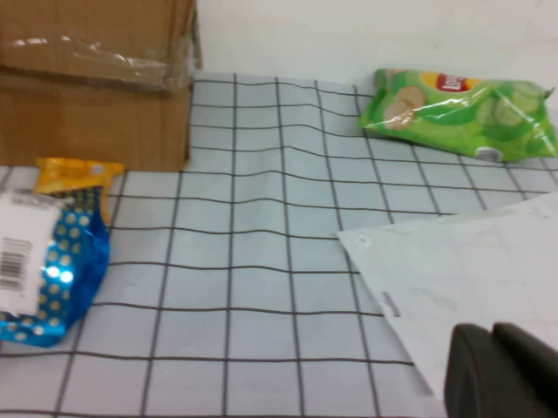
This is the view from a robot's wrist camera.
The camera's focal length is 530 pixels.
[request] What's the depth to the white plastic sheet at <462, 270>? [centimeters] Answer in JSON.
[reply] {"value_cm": 44.6}
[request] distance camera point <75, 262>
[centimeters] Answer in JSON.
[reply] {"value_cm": 33.4}
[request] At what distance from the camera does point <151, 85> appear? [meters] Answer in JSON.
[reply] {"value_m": 0.415}
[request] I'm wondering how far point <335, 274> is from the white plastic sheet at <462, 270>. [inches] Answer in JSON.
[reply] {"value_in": 4.4}
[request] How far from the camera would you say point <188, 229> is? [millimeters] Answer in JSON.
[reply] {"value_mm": 436}
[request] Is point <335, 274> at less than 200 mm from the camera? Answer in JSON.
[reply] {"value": false}
